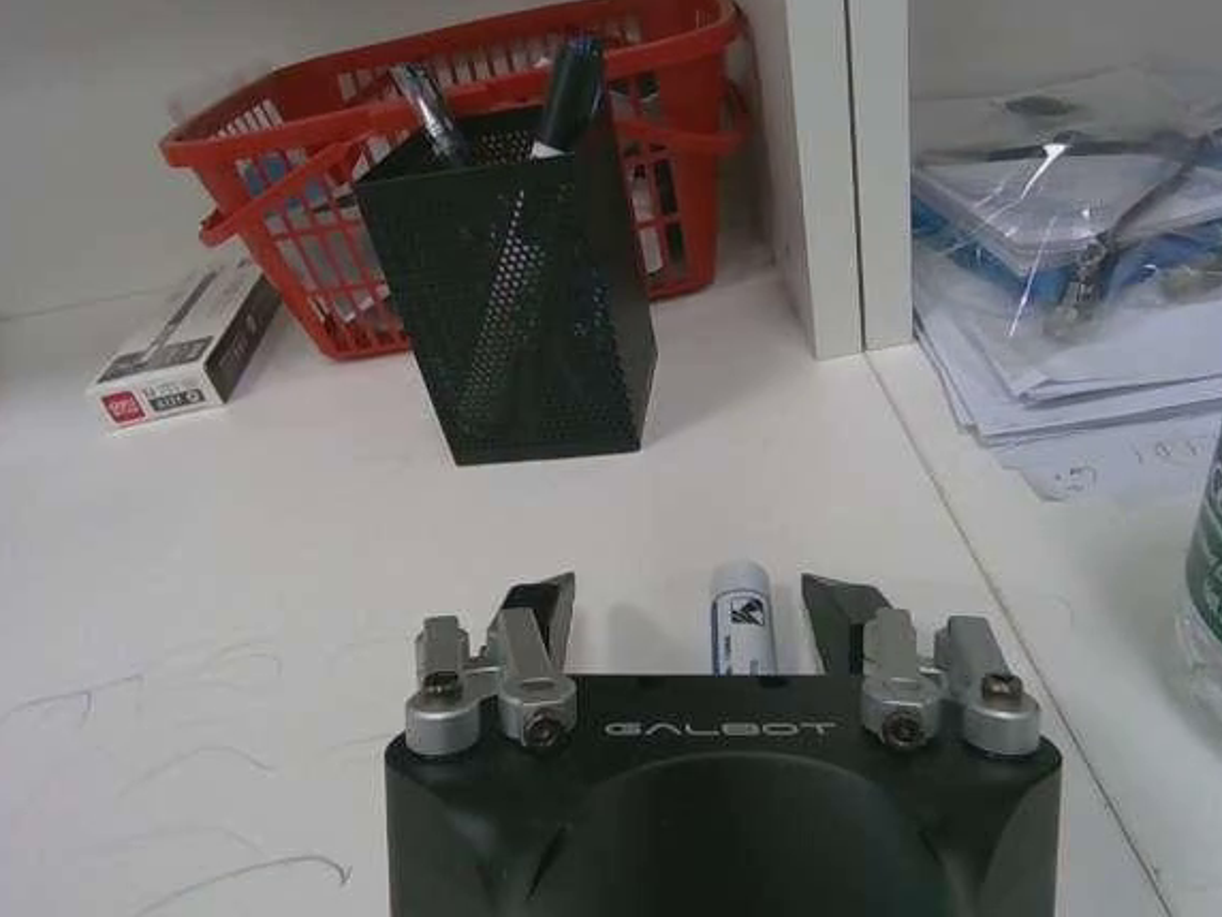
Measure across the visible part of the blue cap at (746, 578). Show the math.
True size ~ 1.5 cm
Edges: (712, 577), (767, 579)
Size in the image = sqrt((767 - 712)**2 + (579 - 577)**2) = 55 px
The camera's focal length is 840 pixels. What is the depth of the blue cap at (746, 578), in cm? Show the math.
Distance = focal length * true size / size in the image = 840 * 1.5 / 55 = 22.9 cm
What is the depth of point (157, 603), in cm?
28.3
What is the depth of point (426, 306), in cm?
28.0
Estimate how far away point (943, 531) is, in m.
0.244
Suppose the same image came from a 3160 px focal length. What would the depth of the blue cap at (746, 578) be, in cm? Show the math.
Distance = focal length * true size / size in the image = 3160 * 1.5 / 55 = 86.2 cm
